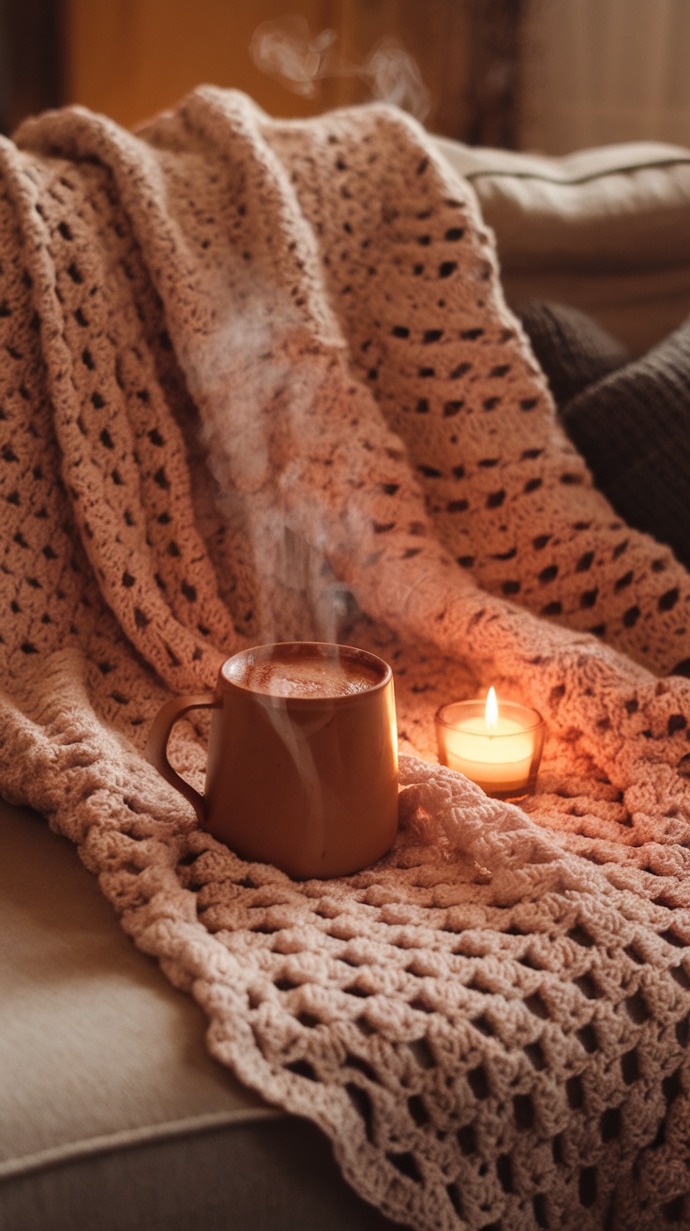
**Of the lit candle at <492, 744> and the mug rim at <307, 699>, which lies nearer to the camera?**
the mug rim

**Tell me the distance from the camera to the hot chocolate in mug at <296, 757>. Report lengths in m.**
0.779 meters

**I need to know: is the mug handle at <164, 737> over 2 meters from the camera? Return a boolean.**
false

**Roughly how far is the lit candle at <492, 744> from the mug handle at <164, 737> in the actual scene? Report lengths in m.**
0.193 meters

